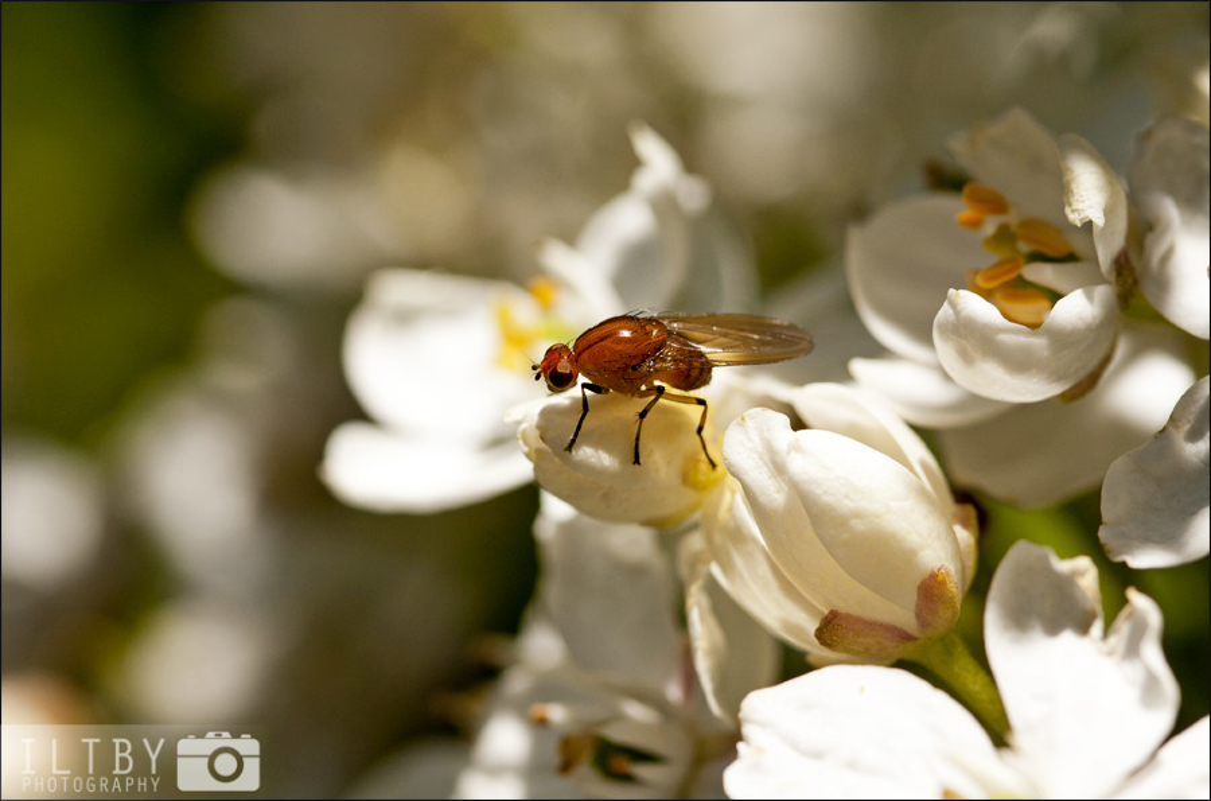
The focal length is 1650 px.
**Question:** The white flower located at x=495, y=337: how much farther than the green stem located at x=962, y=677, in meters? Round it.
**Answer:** 0.03 m

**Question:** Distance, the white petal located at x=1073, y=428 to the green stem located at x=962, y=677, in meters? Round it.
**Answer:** 0.01 m

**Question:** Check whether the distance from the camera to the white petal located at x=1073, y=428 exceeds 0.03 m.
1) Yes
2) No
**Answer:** 1)

